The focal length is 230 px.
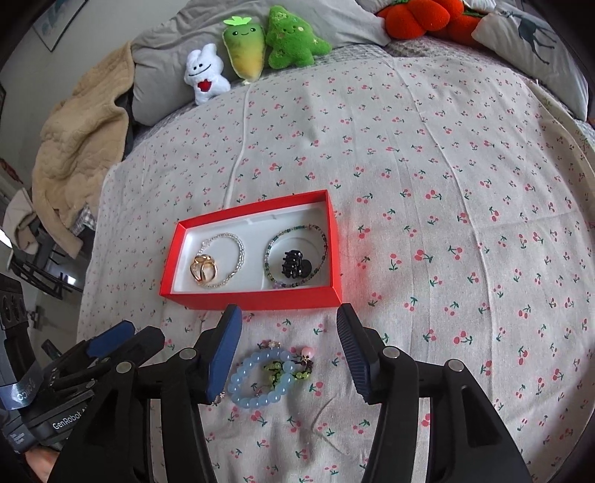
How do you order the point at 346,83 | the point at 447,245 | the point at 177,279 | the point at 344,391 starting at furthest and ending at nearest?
1. the point at 346,83
2. the point at 177,279
3. the point at 447,245
4. the point at 344,391

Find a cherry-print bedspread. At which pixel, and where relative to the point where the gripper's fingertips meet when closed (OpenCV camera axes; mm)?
(446,167), offset (184, -137, 86)

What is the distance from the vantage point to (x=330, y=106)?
0.313 m

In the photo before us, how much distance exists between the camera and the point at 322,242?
19.6cm

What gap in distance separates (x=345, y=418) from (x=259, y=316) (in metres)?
0.130

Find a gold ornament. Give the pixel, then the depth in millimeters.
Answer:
(203, 269), 225 millimeters

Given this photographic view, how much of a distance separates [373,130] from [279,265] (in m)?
0.239

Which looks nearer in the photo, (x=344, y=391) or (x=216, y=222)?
(x=344, y=391)

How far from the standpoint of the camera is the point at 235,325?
10.5cm

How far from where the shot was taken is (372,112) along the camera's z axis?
11.55 inches

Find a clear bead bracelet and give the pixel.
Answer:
(238, 256)

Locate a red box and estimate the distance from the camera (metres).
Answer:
(256, 299), 0.194 metres

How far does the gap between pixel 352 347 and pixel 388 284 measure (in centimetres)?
12.2

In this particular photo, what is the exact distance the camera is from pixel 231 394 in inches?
7.73

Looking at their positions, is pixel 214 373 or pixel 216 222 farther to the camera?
pixel 216 222

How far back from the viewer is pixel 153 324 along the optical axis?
261 millimetres

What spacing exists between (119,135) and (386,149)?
0.928 metres

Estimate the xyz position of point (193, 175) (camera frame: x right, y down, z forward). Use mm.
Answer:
(-178, -139, 376)

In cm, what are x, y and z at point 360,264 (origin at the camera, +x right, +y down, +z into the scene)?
(6.6, 1.2, 21.3)

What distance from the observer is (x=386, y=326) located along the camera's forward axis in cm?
17.4

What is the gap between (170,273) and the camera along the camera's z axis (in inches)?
9.03
